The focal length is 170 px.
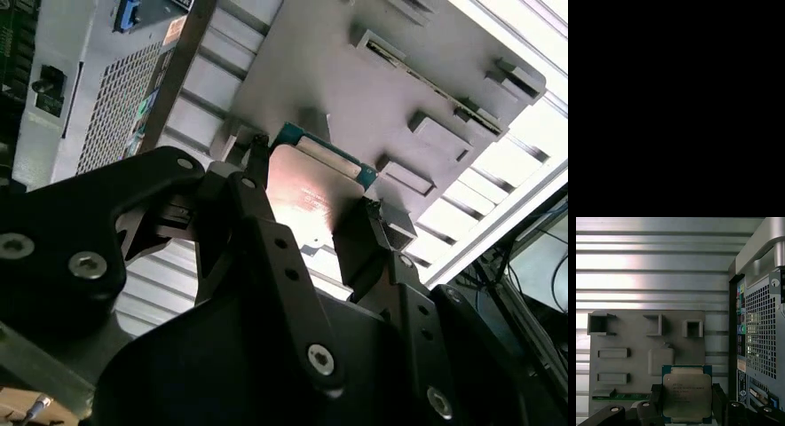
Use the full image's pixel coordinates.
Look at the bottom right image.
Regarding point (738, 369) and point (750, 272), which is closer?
point (750, 272)

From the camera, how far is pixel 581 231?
34.8 centimetres

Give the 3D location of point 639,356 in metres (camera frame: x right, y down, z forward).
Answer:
(-0.077, 0.067, 0.324)

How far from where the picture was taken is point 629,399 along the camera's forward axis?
0.29 meters

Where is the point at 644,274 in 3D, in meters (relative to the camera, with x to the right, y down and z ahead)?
(-0.072, -0.093, 0.343)

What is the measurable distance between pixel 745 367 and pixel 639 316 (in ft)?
0.68

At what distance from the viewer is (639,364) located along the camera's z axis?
12.74 inches

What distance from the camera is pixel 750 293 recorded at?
0.27 m

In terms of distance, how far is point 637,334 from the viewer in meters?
0.33

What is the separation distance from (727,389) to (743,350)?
93mm

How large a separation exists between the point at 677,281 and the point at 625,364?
0.623 feet

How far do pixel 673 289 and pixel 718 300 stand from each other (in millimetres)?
91

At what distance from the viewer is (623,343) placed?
326 mm

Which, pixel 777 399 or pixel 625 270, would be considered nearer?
pixel 777 399

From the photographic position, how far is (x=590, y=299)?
33.9 centimetres

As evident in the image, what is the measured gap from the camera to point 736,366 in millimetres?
316

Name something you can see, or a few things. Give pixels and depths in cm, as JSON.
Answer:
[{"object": "cpu", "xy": [686, 393], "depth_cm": 15.0}]

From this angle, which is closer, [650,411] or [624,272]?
[650,411]
